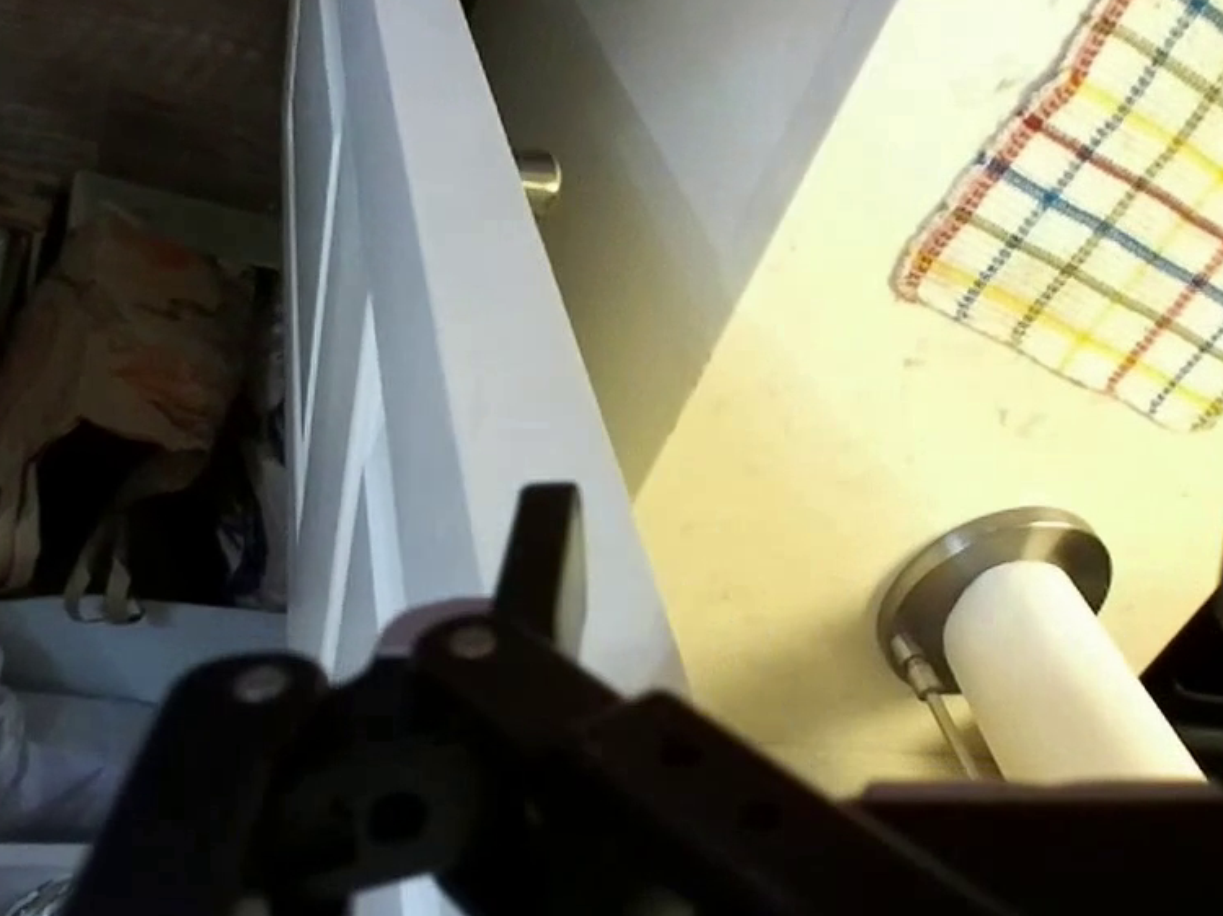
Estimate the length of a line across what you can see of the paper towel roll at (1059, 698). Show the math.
Real span ~ 10.2 cm
Opposite edges: (990, 746), (1121, 657)
Span in the image = sqrt((1121 - 990)**2 + (746 - 657)**2) = 158 px
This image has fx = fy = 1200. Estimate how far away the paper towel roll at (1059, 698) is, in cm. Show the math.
Depth = focal length * real span / span in the image = 1200 * 10.2 / 158 = 77.5 cm
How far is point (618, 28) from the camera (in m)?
0.890
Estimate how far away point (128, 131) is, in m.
1.329
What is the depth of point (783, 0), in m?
0.643
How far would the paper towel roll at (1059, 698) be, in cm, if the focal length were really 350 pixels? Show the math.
Depth = focal length * real span / span in the image = 350 * 10.2 / 158 = 22.6 cm
